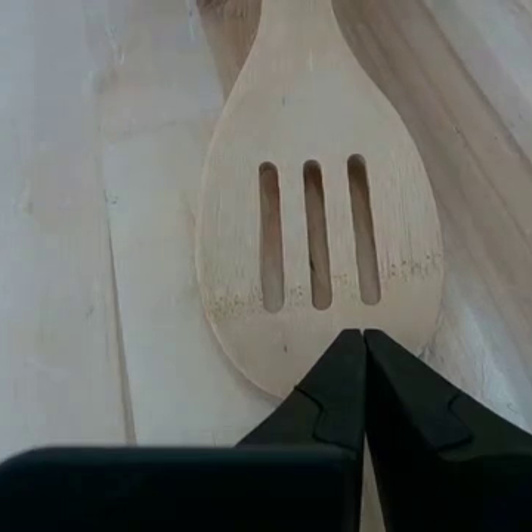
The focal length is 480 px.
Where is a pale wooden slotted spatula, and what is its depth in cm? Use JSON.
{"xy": [319, 244], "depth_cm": 11.6}
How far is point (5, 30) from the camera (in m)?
0.160
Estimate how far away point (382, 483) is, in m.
0.083
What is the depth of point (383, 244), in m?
0.111
